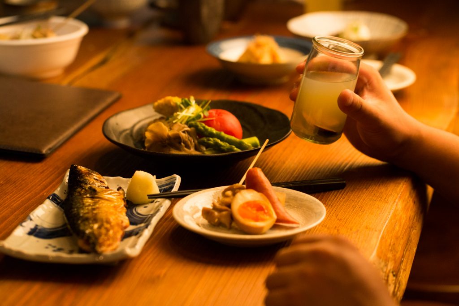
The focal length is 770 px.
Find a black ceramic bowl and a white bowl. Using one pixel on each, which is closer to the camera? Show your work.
Black ceramic bowl: at (244, 111), depth ≈ 93.0 cm
White bowl: at (342, 20), depth ≈ 149.3 cm
Compare the depths: 93.0 < 149.3
Closer to the camera: black ceramic bowl
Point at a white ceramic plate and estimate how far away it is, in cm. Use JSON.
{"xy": [234, 234], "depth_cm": 68.4}
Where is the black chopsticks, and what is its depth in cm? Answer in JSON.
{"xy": [293, 186], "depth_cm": 78.6}
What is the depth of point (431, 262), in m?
1.04
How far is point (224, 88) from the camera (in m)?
1.15
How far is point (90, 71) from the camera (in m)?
1.21
